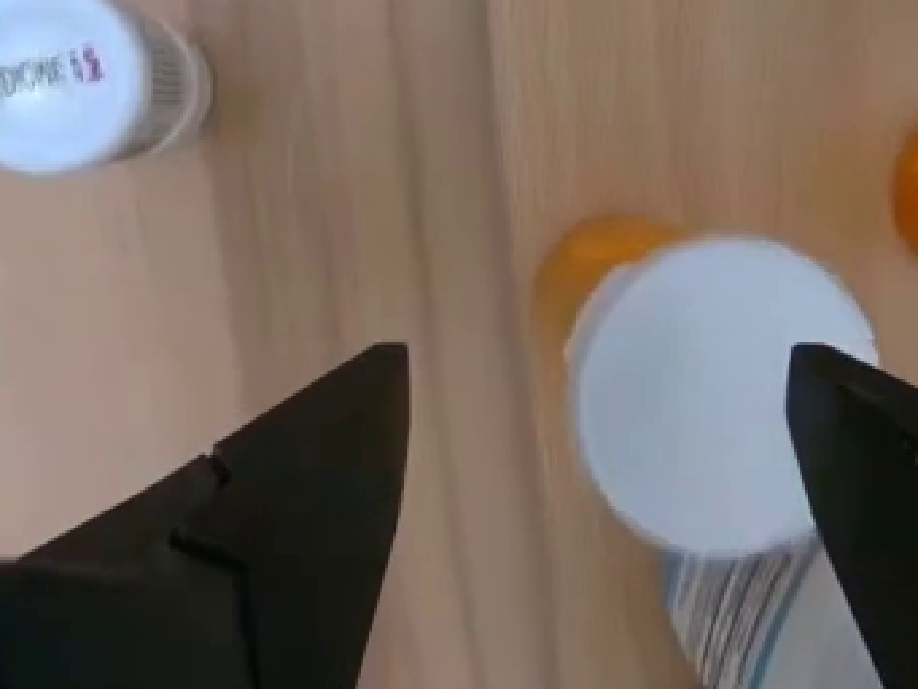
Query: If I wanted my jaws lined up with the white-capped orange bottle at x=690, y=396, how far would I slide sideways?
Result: right by 1.2 centimeters
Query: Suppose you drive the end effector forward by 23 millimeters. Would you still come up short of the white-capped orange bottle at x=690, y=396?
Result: no
